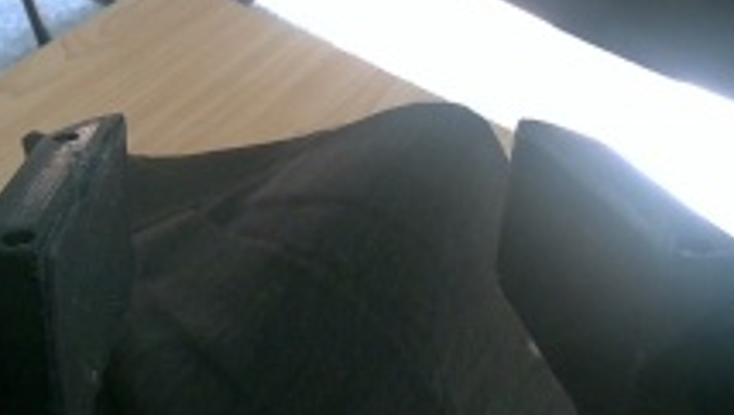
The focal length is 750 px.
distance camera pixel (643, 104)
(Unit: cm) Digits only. 131
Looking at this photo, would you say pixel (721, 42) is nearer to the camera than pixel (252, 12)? No
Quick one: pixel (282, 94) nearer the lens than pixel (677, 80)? Yes
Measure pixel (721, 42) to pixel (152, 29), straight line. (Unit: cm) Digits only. 101
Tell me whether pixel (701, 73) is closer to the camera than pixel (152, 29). No
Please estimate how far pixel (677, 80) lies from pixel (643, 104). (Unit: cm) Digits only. 6
